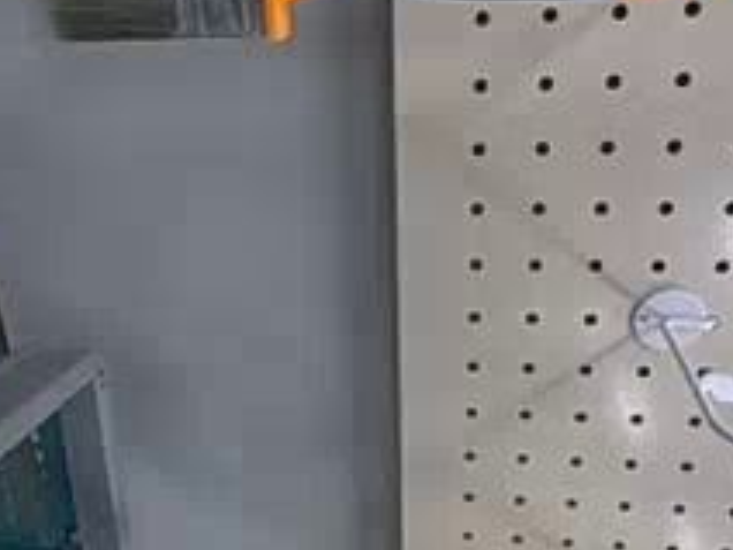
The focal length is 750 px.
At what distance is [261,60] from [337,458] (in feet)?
0.807

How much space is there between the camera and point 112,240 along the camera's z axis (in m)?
0.438

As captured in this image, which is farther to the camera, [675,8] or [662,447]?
[662,447]

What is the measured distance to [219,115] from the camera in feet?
1.316

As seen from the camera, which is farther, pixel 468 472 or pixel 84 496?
pixel 468 472

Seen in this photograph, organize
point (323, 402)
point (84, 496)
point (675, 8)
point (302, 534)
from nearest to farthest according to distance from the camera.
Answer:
point (84, 496) < point (675, 8) < point (323, 402) < point (302, 534)

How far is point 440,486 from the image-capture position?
0.438m

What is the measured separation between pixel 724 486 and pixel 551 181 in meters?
0.199

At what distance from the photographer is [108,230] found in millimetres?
436

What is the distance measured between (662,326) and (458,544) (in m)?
0.180

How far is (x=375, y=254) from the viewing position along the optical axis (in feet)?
1.382

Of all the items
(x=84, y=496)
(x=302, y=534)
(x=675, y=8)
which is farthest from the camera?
(x=302, y=534)

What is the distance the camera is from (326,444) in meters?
0.472

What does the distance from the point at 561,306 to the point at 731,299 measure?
0.079m

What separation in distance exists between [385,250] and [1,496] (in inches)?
8.98

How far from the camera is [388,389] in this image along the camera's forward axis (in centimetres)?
45.1

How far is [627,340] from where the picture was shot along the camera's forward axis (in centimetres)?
39.0

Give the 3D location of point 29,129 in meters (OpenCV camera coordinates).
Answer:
(-0.193, -0.083, 0.421)

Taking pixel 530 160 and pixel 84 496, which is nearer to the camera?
pixel 84 496

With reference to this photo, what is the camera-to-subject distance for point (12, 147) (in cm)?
42.7

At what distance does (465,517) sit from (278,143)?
0.795ft

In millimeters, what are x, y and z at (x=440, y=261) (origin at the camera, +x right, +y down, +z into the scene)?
(37, -7, 385)

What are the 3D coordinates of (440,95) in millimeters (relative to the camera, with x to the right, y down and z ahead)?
(33, -83, 355)
